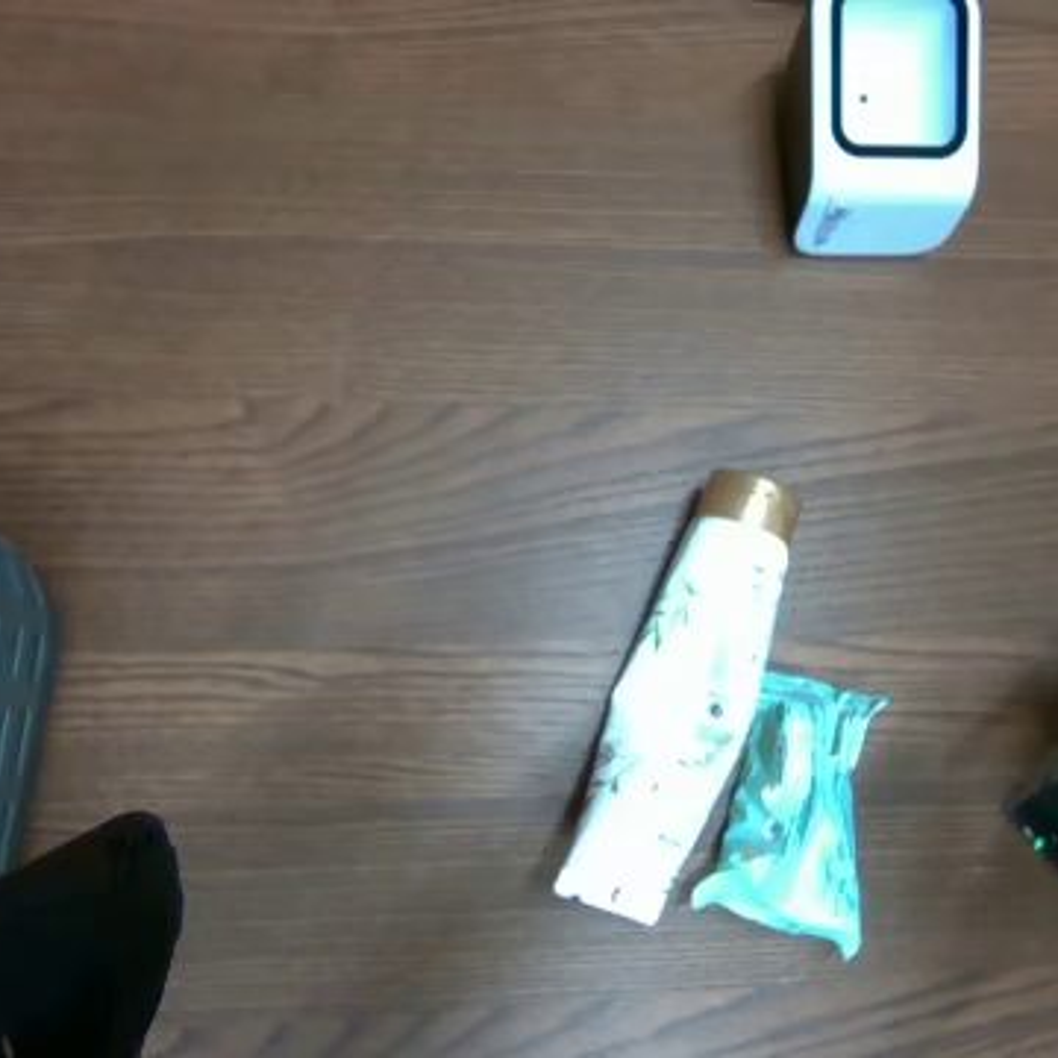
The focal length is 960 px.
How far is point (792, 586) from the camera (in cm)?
49.0
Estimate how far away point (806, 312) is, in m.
0.52
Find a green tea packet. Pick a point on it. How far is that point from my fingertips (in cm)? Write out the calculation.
Where the fingertips would meet: at (655, 869), depth ≈ 9.5 cm
Green tea packet: at (786, 880), depth ≈ 42.5 cm
Ahead = object depth − fingertip depth = 42.5 − 9.5 = 33.0 cm
Right of the fingertips ≈ 5.5 cm
Down from the fingertips ≈ 12.2 cm
Straight-line distance = √(ahead² + right² + down²) = √(33.0² + 5.5² + 12.2²) = 35.6 cm
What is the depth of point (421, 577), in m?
0.46
